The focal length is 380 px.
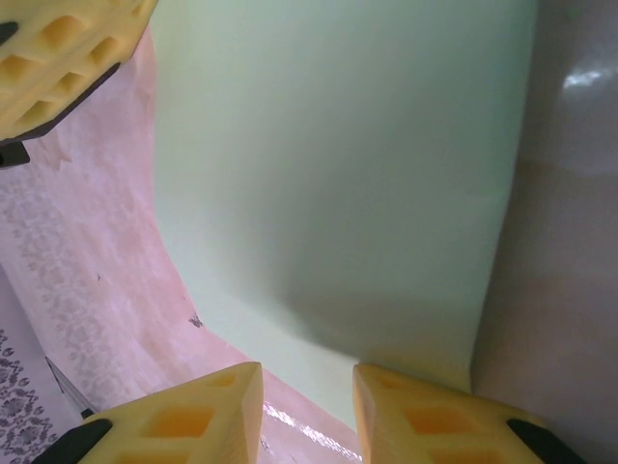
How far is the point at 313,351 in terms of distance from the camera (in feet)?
0.33

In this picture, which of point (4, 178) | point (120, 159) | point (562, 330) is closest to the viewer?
point (562, 330)

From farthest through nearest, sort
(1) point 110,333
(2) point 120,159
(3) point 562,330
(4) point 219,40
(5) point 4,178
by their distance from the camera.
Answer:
1. (5) point 4,178
2. (1) point 110,333
3. (2) point 120,159
4. (4) point 219,40
5. (3) point 562,330

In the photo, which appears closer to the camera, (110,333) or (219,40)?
(219,40)

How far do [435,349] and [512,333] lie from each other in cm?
1.5

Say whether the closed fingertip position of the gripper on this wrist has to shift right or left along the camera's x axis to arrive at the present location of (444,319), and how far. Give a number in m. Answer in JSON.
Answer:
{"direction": "right", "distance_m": 0.024}

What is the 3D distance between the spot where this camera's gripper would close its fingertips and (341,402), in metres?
0.01

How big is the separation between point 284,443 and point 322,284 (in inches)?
2.89

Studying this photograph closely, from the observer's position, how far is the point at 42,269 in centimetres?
33.8

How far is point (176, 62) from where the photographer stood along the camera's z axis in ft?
0.31

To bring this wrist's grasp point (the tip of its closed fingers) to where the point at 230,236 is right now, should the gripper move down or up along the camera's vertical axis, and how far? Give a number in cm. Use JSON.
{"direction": "up", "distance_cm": 3.5}

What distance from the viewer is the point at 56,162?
194 mm

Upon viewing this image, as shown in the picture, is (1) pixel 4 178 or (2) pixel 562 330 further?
(1) pixel 4 178

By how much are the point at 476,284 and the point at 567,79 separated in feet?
0.10

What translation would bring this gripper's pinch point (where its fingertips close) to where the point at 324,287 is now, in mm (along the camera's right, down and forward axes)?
(3, -23, -5)

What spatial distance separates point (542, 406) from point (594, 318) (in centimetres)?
1.9

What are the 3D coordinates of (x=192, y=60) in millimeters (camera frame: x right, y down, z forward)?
(-28, -42, 91)

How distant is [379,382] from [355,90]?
5.6cm

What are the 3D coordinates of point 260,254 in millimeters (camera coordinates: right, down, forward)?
(-13, 5, 101)

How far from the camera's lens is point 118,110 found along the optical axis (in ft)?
0.41

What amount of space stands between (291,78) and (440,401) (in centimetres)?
6.7

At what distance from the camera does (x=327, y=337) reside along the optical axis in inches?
3.67

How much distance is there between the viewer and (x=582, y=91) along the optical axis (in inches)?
1.75

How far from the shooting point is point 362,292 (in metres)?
0.08

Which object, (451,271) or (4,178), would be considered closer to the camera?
(451,271)

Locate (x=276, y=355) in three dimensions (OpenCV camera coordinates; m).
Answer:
(-0.010, 0.035, 0.113)

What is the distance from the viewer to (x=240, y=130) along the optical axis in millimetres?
88
